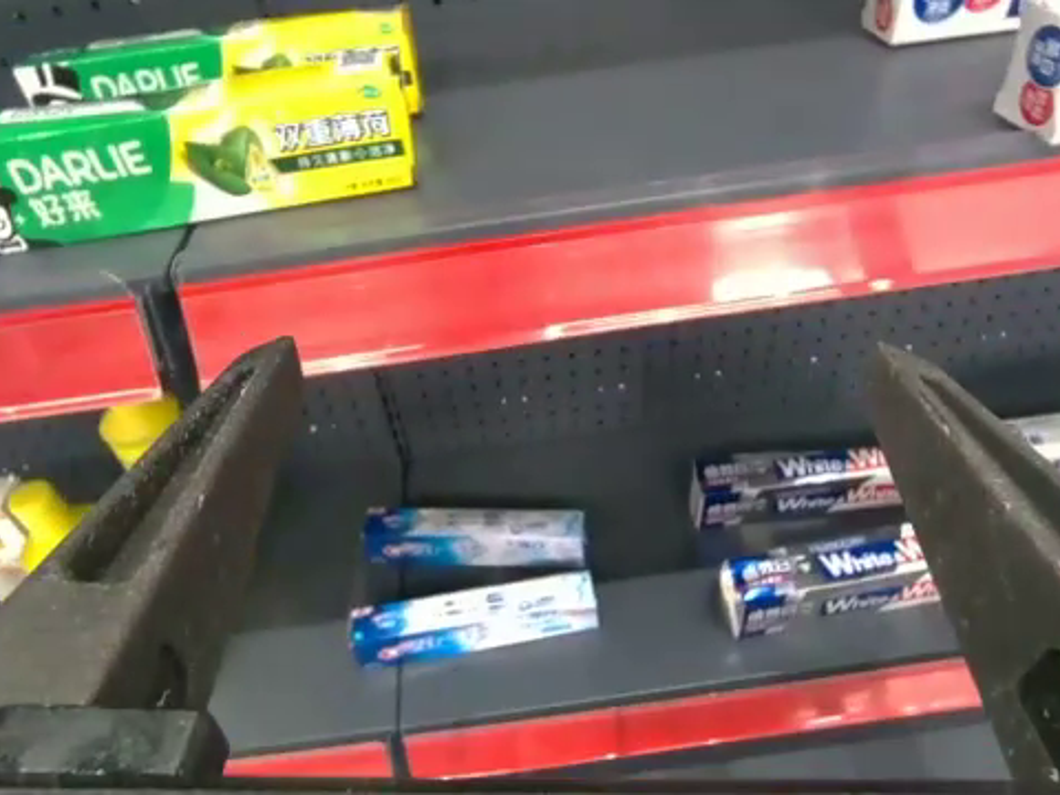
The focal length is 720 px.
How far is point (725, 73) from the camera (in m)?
0.36
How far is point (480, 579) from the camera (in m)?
0.62
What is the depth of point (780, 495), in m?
0.62
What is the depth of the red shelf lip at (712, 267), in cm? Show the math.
Actual span ≈ 4.0 cm
Edge pixels: (704, 209), (719, 313)
Span in pixels = √((719 − 704)² + (313 − 209)²) = 105 px
Depth = focal length × actual span ÷ span in pixels = 720 × 4.0 ÷ 105 = 27.4 cm
